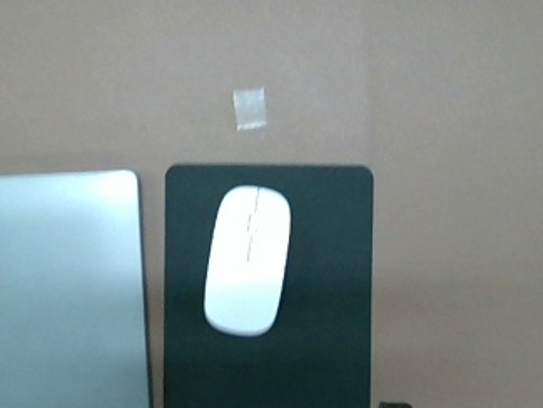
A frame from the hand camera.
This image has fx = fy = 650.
The white mouse is approximately 58 millimeters in width.
Taking its longest dimension, the white mouse measures about 117 millimeters.
